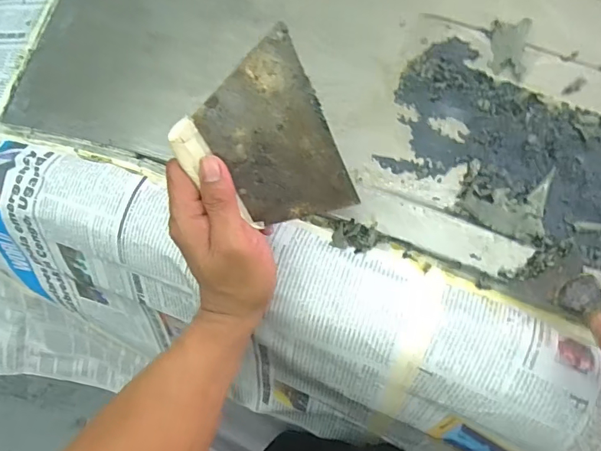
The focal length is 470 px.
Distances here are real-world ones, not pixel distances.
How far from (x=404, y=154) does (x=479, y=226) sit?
0.282 feet

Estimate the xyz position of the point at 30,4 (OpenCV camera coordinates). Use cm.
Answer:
(-33.2, -27.2, 57.5)

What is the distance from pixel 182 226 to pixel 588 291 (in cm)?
28.4

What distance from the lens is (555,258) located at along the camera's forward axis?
35.4cm

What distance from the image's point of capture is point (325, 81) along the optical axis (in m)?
0.43

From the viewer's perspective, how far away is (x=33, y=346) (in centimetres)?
74.3

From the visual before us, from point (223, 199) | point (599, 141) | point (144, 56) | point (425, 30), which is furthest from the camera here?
point (144, 56)

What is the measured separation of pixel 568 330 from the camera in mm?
357

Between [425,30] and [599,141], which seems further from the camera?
[425,30]

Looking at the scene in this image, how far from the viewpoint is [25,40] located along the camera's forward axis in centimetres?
54.9

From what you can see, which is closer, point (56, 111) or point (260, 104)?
point (260, 104)

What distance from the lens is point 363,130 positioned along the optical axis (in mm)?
414

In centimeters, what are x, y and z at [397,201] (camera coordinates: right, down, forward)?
(8.1, -2.1, 39.2)

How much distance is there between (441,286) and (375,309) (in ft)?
0.19

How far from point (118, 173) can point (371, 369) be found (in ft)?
0.95

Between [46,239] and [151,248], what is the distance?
14.0 cm

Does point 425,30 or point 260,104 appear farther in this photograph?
point 425,30

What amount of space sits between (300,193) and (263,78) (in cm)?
8.9

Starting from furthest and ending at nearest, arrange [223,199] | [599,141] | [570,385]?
[599,141]
[570,385]
[223,199]

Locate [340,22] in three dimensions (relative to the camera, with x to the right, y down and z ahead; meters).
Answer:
(0.038, -0.195, 0.448)

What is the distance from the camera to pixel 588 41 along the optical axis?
15.97 inches

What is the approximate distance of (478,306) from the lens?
14.43 inches

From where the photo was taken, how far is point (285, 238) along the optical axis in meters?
0.39
